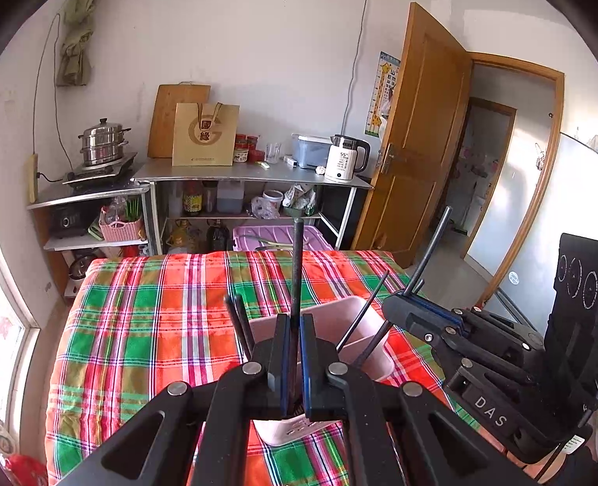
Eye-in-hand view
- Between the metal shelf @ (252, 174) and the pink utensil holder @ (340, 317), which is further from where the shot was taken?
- the metal shelf
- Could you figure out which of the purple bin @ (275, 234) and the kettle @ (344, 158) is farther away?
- the purple bin
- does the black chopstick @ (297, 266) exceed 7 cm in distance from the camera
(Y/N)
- Y
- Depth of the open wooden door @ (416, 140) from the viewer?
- approximately 124 cm
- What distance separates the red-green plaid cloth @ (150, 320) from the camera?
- approximately 33 cm
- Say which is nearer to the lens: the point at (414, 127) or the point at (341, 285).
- the point at (341, 285)
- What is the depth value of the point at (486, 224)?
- approximately 215 cm
